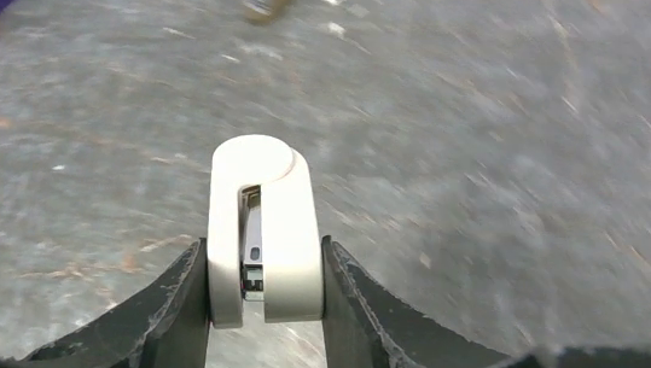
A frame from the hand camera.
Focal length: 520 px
Find the depth of the surface at (527, 112). Answer: 27.9 cm
Find the depth of the surface at (372, 116). Answer: 30.4 cm
Find the depth of the surface at (221, 303). Answer: 13.0 cm
Find the depth of the surface at (525, 286). Answer: 24.9 cm
Find the depth of the surface at (86, 262). Answer: 32.6 cm
Find the depth of the surface at (185, 153). Answer: 33.4 cm
Work out how far the surface at (419, 106) is from the camera's viewpoint. Answer: 29.8 cm
Estimate the true distance between the surface at (419, 106) and the surface at (185, 153). Answer: 14.9 cm
